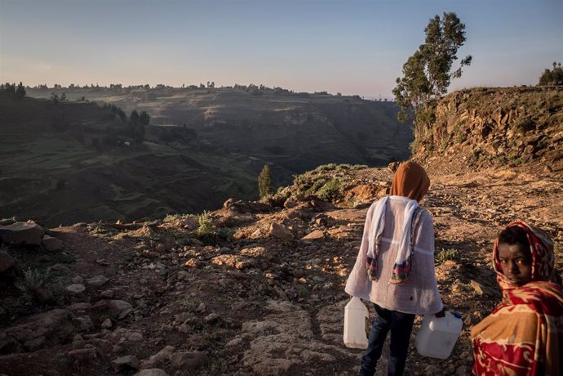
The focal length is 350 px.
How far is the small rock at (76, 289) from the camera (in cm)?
450.0
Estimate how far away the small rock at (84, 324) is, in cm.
387.3
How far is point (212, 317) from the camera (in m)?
3.975
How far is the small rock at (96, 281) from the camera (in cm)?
477.0
